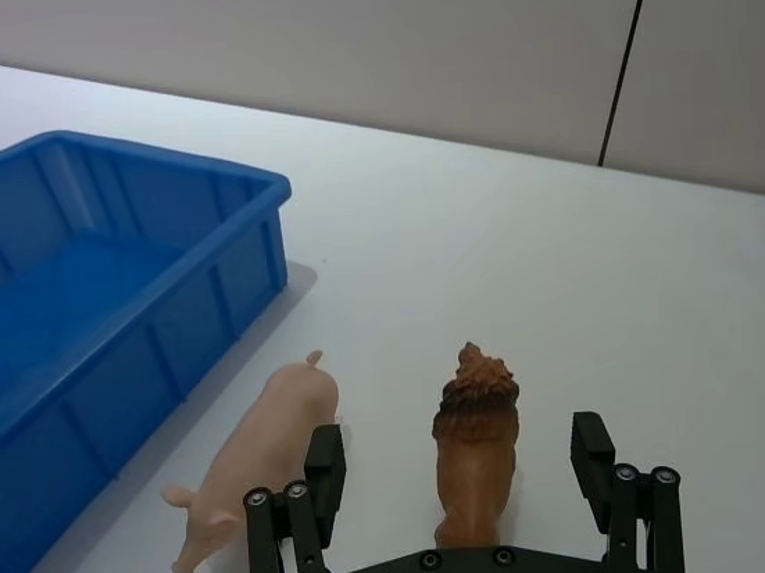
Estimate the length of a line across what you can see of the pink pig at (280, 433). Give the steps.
True span ≈ 8.1 cm
Endpoints: (186, 534), (332, 379)
Span in pixels = √((332 - 186)² + (534 - 379)²) = 213 px
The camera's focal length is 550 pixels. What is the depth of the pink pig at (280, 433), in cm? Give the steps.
Distance from the camera = focal length · true span / span in pixels = 550 · 8.1 / 213 = 20.9 cm
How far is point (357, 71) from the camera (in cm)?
52.2
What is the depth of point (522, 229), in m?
0.417
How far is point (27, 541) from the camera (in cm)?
20.5
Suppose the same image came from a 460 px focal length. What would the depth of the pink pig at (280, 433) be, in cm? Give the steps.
Distance from the camera = focal length · true span / span in pixels = 460 · 8.1 / 213 = 17.5 cm
